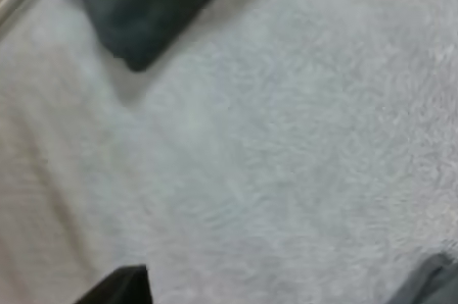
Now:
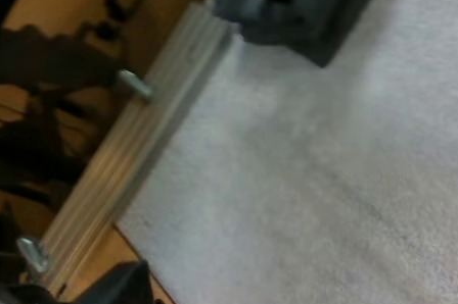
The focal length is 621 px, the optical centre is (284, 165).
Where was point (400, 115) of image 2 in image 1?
[206, 180]
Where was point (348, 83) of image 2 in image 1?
[160, 106]
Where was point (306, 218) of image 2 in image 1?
[62, 282]
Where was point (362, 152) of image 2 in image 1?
[150, 214]
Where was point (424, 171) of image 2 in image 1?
[212, 274]
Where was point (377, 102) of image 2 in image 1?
[186, 149]
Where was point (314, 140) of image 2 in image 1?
[100, 173]
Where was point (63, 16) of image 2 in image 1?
out of view
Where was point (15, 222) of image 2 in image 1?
out of view
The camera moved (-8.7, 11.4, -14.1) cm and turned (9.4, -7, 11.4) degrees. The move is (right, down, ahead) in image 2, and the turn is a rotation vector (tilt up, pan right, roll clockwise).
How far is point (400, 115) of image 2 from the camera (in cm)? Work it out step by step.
Same point in image 1: (206, 180)
Lens distortion: small
Without the rotation = (206, 180) rotated by (-9.4, 7, -11.4) degrees = (296, 290)
Disparity in y = 290 - 115 = 175 px
Pixels from centre = 290 - 165 = 125 px
Depth = (focal length * move down - pixels from centre * move ahead) / disparity = (621 * 11.4 - 125 * (-14.1)) / 175 = (7079.4 - (-1762.5)) / 175 = 8841.9 / 175 = 50.5 cm
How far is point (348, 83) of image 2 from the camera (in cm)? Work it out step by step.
Same point in image 1: (160, 106)
Lens distortion: small
Without the rotation = (160, 106) rotated by (-9.4, 7, -11.4) degrees = (238, 226)
Disparity in y = 226 - 83 = 143 px
Pixels from centre = 226 - 165 = 61 px
Depth = (focal length * move down - pixels from centre * move ahead) / disparity = (621 * 11.4 - 61 * (-14.1)) / 143 = (7079.4 - (-860.1)) / 143 = 7939.5 / 143 = 55.5 cm
